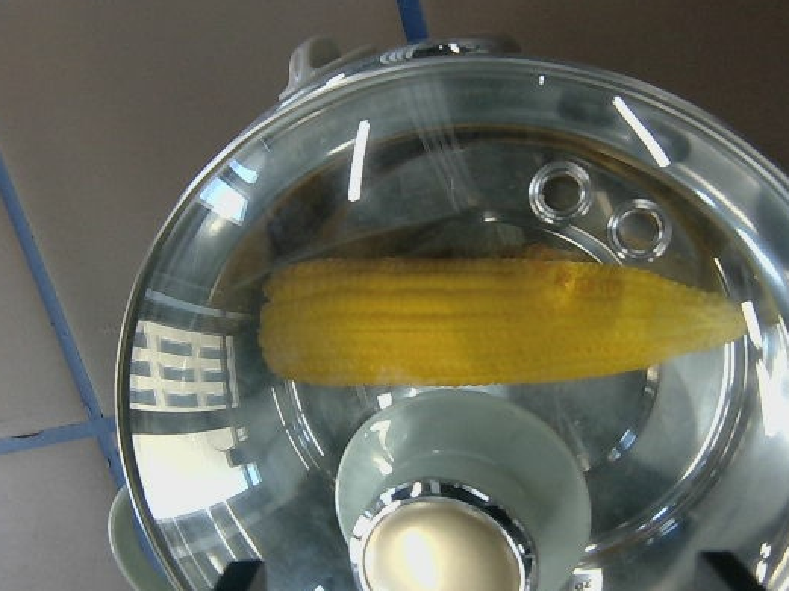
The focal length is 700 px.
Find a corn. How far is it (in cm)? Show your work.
Location: (391, 322)
Edges: (261, 322), (742, 322)
Size in the image = 742 − 261 = 481 px
True size ≈ 17.2 cm
Depth = focal length × true size ÷ size in the image = 700 × 17.2 ÷ 481 = 25.0 cm
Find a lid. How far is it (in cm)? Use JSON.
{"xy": [703, 455], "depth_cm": 27.2}
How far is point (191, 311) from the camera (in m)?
0.239
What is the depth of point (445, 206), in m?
0.246
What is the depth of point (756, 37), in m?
0.289
